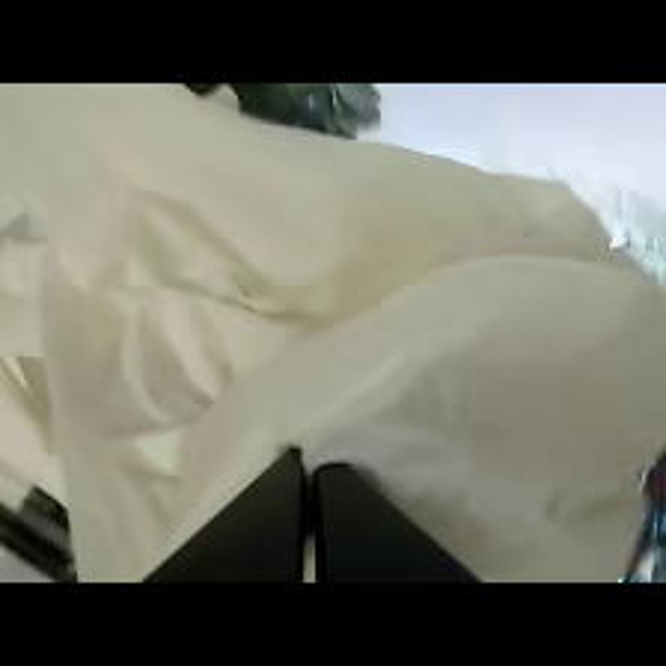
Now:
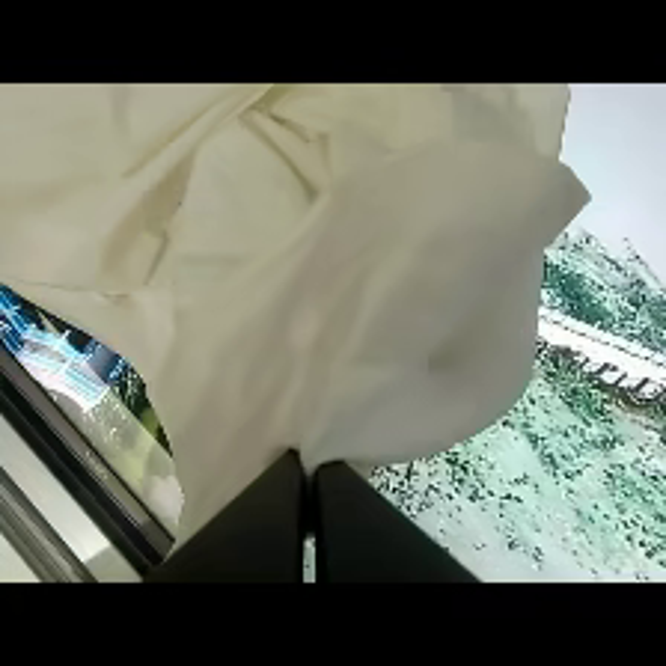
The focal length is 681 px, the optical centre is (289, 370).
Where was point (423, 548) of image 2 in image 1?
on the gripper
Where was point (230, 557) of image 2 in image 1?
on the gripper
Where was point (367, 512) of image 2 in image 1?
on the gripper
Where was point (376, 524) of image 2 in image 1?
on the gripper
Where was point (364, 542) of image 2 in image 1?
on the gripper
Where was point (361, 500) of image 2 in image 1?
on the gripper
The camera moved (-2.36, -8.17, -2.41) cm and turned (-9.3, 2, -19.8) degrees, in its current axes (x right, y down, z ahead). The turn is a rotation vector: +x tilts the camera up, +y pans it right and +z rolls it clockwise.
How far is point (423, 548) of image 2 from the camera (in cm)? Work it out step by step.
Match in image 1: it moves with the camera, so can't triangulate
Depth by eye ≈ 14.1 cm
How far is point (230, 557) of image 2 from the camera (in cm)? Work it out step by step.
Match in image 1: it moves with the camera, so can't triangulate
Depth by eye ≈ 13.1 cm
